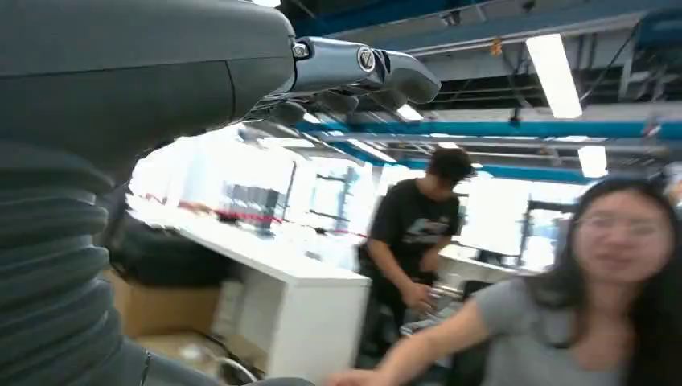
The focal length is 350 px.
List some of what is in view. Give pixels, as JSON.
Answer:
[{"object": "seated person", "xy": [563, 322]}]

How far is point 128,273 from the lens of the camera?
0.770 meters

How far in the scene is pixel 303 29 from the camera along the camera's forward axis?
300.9 cm
